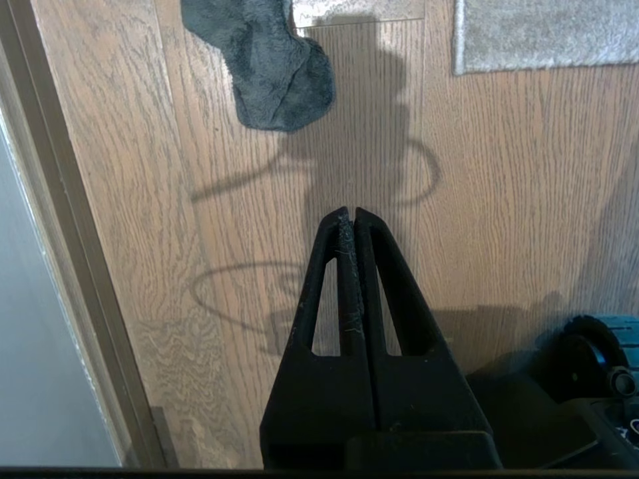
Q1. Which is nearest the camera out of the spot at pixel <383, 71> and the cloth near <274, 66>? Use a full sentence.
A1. Of the spot at pixel <383, 71> and the cloth near <274, 66>, the lower depth value goes to the cloth near <274, 66>.

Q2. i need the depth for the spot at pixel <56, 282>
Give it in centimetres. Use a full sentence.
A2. Measured from the camera, the spot at pixel <56, 282> is 44.4 centimetres away.

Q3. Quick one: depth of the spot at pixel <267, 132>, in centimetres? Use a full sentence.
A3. The spot at pixel <267, 132> is at a depth of 46.1 centimetres.

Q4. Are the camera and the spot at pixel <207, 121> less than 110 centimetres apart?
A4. Yes.

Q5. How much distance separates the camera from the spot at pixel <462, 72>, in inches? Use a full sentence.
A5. The z-distance from the camera to the spot at pixel <462, 72> is 17.0 inches.

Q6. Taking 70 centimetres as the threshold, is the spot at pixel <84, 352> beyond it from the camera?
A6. No.

